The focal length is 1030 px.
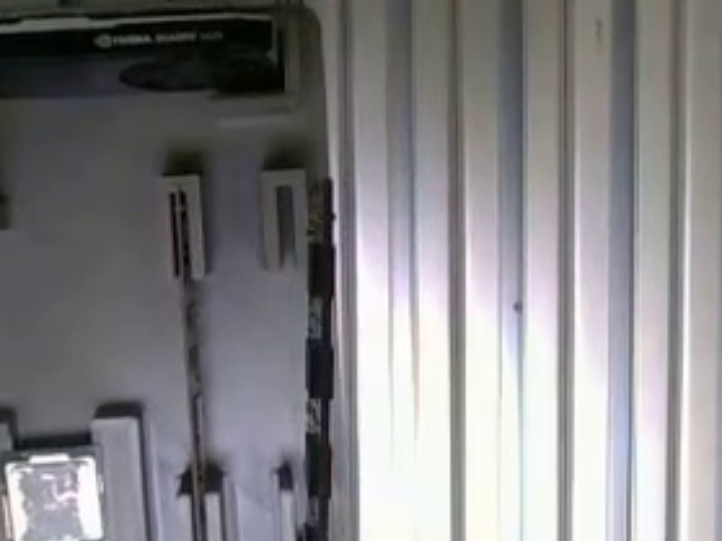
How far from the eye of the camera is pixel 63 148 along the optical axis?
356 mm

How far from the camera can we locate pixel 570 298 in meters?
0.38

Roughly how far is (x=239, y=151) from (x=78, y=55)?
0.09 m

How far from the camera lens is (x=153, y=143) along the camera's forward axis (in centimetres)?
35.9

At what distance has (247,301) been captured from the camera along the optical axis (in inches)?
14.43

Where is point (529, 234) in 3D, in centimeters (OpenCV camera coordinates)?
(6.0, -1.3, 37.9)

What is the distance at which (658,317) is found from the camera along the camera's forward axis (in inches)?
15.22

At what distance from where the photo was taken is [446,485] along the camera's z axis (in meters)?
0.38

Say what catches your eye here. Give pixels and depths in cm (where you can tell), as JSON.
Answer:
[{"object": "grey holder", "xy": [40, 304], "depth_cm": 35.9}, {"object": "small square chip", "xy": [55, 498], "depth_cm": 35.5}, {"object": "ram", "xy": [314, 337]}]

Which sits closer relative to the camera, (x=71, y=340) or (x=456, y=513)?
(x=71, y=340)

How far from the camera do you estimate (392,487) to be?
38.2 cm

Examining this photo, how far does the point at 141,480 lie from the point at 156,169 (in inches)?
4.37

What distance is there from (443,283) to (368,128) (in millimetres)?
62

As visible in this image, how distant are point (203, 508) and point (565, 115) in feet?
0.63

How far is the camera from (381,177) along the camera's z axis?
372 millimetres

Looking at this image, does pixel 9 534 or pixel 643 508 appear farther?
pixel 643 508

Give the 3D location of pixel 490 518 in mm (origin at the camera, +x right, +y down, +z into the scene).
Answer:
(47, 93, 388)
